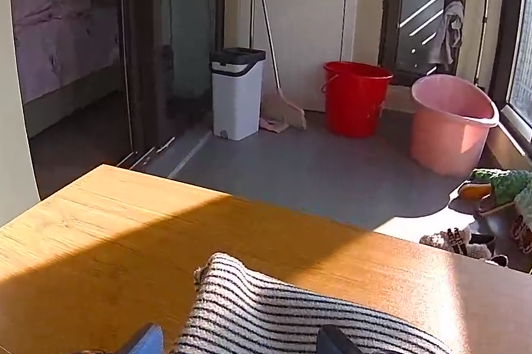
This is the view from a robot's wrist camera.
Prompt: Placing a thin print of this photo face down on a lightbox and looking down through the paper, which side would the pink tub @ <454, 131> appear on: left or right?
Response: Left.

Prompt: Which side of centre, right or left, is the only one the pink tub @ <454, 131> is present in?
Response: Right.

